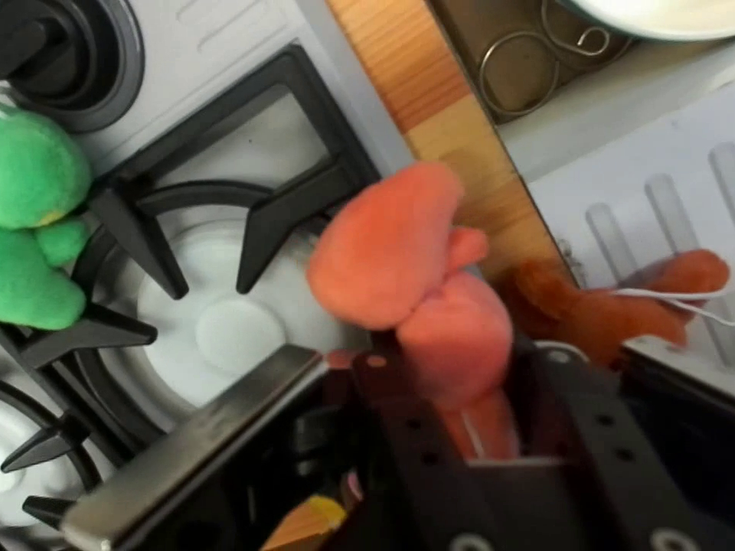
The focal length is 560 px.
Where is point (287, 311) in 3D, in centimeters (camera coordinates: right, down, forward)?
(-2.6, 1.2, 18.2)

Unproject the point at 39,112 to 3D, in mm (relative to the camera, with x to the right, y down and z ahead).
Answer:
(-97, -48, 162)

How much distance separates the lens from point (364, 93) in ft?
0.53

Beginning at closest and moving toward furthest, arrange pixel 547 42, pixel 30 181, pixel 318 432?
pixel 318 432, pixel 30 181, pixel 547 42

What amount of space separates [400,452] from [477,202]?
0.11m

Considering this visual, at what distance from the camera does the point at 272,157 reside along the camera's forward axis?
165mm

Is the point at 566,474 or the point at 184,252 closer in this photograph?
the point at 566,474

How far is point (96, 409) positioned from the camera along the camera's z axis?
20.5cm

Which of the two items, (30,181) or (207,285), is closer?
(30,181)

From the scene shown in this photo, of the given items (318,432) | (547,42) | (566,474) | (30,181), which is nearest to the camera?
(566,474)

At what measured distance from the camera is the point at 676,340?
16.5 centimetres

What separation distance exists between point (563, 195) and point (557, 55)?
0.309 ft

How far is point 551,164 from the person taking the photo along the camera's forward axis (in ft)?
0.60

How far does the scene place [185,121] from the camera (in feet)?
0.53

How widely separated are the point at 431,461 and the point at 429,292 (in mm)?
56

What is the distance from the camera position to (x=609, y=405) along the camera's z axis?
102mm

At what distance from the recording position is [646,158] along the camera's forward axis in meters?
0.17

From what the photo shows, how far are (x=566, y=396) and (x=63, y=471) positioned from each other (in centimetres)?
20.8

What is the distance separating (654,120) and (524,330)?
0.07m

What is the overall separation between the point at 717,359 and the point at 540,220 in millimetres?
80

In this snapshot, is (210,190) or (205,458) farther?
(210,190)

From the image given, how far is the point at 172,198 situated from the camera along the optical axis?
16.3 cm

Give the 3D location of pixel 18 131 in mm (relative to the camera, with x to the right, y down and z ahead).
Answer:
(-91, -38, 143)
